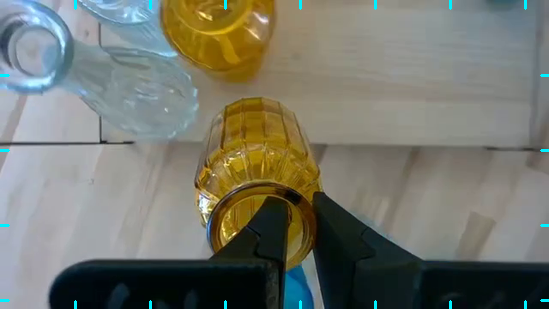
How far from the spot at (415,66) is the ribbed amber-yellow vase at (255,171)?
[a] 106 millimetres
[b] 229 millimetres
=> b
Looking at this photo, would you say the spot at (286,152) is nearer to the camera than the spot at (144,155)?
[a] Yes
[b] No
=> a
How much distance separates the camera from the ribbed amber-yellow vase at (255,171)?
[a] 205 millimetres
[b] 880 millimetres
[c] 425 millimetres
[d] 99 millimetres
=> d
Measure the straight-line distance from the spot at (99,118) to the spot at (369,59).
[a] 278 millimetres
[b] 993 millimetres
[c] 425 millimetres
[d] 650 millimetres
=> a
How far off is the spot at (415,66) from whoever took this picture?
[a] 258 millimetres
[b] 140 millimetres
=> a
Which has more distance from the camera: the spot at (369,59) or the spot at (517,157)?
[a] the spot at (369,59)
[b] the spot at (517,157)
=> b
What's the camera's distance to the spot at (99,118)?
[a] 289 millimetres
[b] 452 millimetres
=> a
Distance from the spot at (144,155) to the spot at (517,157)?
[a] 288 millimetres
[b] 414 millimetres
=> b
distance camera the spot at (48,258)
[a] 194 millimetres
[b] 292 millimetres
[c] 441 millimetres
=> b
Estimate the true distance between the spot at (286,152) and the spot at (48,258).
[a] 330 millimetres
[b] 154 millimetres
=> a
